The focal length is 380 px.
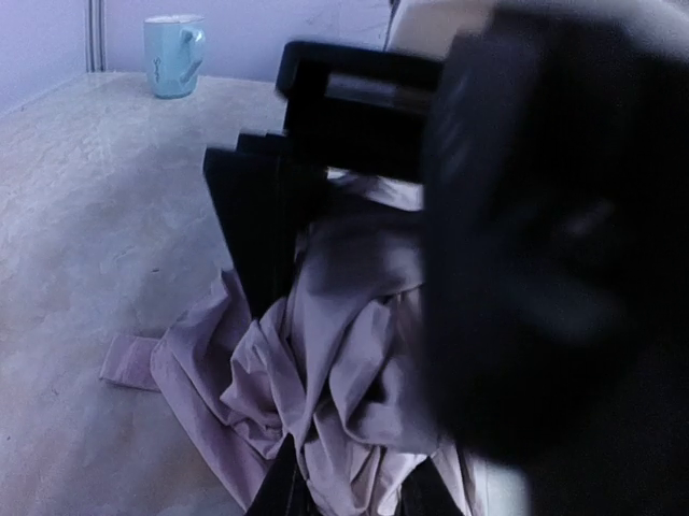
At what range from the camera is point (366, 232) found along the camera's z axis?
110 millimetres

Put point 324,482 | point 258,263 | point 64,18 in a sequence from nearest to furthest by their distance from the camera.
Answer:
1. point 324,482
2. point 258,263
3. point 64,18

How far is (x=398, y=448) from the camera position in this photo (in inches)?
2.80

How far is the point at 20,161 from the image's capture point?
28.4cm

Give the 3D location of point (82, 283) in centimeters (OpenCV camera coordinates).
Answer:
(-16.4, 1.5, 19.7)

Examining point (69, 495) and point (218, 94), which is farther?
point (218, 94)

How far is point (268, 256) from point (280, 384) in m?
0.036

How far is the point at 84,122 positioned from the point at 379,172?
17.36 inches

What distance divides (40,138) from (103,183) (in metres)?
0.168

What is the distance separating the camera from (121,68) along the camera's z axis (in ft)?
2.033

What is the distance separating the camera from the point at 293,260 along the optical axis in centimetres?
10.8

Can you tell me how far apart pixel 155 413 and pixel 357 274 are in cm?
12.7

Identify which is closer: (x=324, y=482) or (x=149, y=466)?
(x=324, y=482)

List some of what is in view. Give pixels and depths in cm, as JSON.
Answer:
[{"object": "umbrella", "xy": [323, 366], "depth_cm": 8.6}, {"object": "mug", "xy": [172, 54], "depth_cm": 40.6}]

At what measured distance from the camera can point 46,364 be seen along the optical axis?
152 mm

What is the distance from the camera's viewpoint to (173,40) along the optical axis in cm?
39.3

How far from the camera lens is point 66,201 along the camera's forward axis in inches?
9.87

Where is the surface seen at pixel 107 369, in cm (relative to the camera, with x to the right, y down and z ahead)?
(-12.1, 5.6, 16.2)
